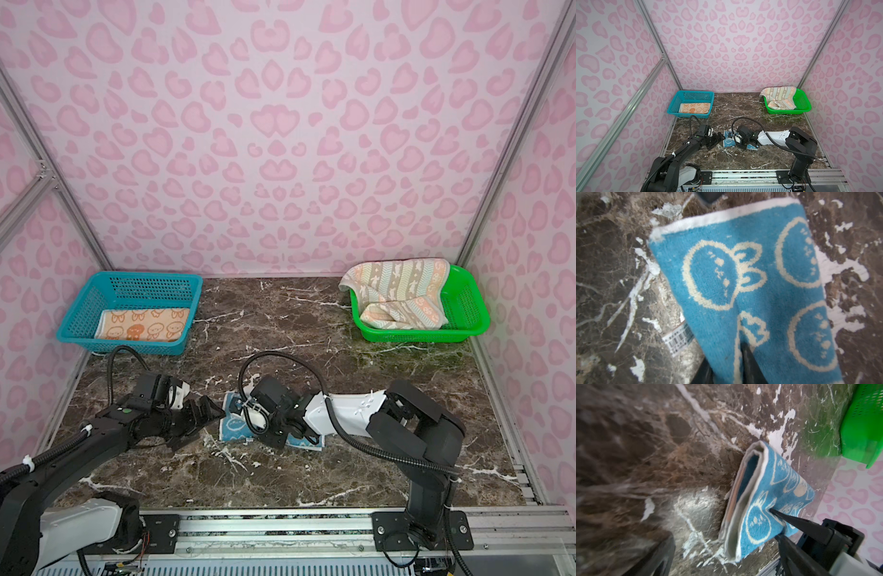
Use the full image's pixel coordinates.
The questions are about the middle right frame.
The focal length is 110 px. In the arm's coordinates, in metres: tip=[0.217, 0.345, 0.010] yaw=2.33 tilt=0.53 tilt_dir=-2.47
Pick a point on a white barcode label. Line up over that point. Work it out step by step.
White barcode label: at (678, 340)
Where the gripper would land: (727, 349)
Offset right in the image ≈ -0.043 m
Offset up in the image ≈ 0.007 m
Image right, in the arm's axes = (cos(yaw), sin(yaw)) = (cos(2.33), sin(2.33)) = (-0.688, 0.725)
Image up, in the arm's axes = (-sin(yaw), cos(yaw)) = (-0.725, -0.688)
Move = offset right × image right + offset up × image up = -0.043 × (-0.688, 0.725) + 0.007 × (-0.725, -0.688) = (0.025, -0.036) m
Goal = tip + move = (0.217, 0.345) + (0.025, -0.036) = (0.242, 0.309) m
Distance to move = √(0.025² + (-0.036)²) = 0.044 m
Lined up already (within 0.02 m)? 0.044 ≥ 0.02, so no
